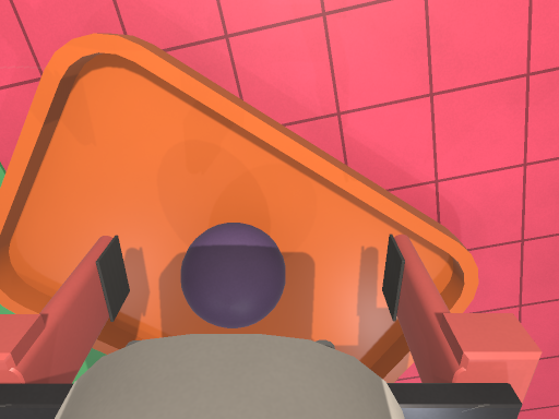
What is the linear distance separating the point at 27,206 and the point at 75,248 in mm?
27

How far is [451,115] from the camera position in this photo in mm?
165

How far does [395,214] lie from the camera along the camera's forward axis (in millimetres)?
165

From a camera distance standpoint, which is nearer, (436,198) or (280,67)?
(280,67)

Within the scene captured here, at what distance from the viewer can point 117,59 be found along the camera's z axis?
15.3 cm

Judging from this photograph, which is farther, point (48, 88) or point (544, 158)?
point (544, 158)

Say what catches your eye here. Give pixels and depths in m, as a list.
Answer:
- tray (190,181): 0.173 m
- ball (233,275): 0.145 m

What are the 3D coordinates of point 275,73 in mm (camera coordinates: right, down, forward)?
(-2, -54, 159)

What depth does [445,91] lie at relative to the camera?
16.2 centimetres

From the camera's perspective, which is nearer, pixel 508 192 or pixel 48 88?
pixel 48 88

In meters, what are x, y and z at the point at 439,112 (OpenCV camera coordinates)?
(0.065, -0.040, 0.165)

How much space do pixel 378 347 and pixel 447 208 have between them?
80 mm

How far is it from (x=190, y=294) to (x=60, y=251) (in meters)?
0.078

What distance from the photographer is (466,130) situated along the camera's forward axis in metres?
0.168

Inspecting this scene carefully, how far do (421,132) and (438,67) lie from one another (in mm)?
26

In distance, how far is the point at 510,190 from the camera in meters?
0.178

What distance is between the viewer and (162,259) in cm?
18.8

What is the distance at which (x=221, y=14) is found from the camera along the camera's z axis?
0.496ft
